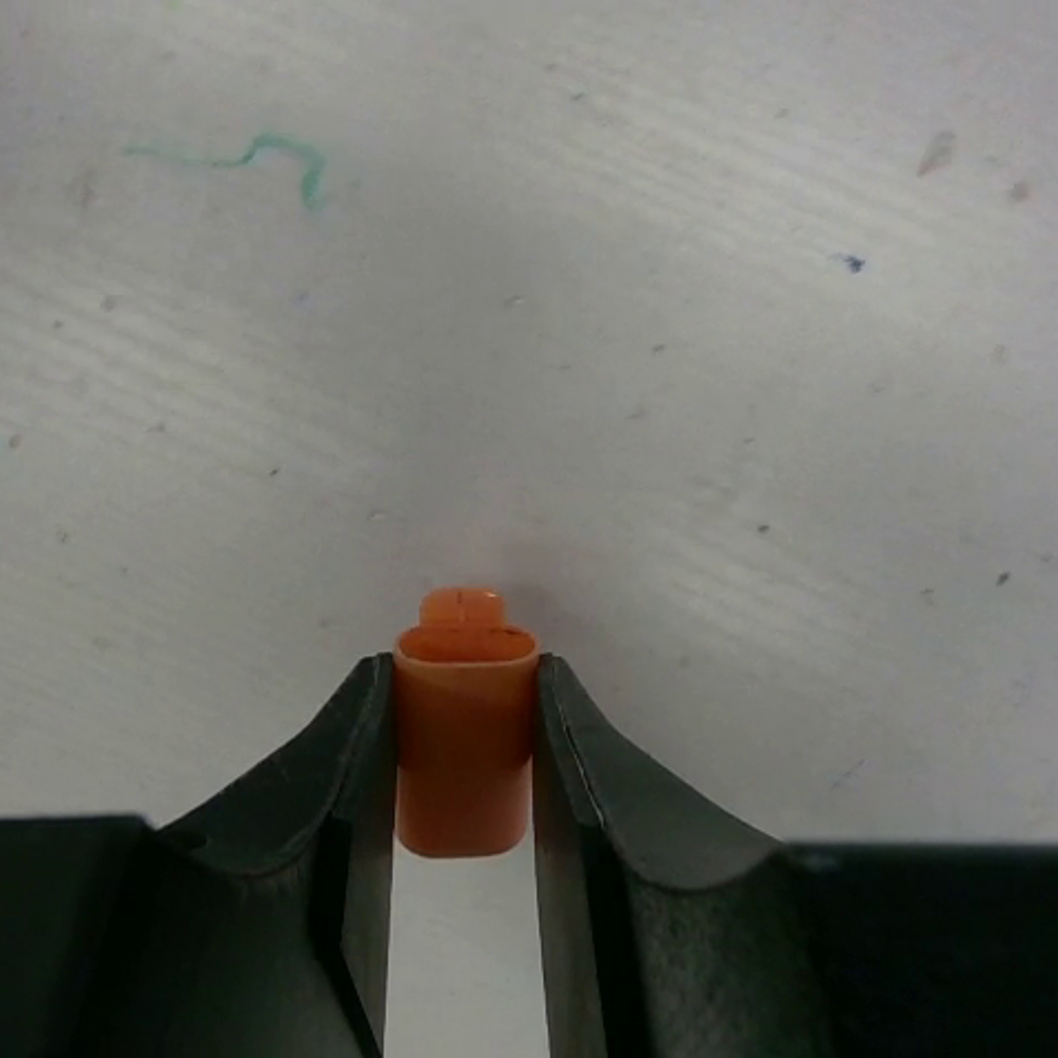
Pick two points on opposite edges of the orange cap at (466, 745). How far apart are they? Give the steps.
Actual span ≈ 4.3 cm
Edges: (466, 588), (466, 855)
Apparent span = 855 − 588 = 267 px
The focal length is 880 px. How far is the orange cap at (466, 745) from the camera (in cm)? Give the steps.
Depth = focal length × actual span / apparent span = 880 × 4.3 / 267 = 14.2 cm
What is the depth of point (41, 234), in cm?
15.5
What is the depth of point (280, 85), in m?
0.144
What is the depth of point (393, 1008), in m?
0.206
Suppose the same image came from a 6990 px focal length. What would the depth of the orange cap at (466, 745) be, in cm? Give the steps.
Depth = focal length × actual span / apparent span = 6990 × 4.3 / 267 = 112.6 cm
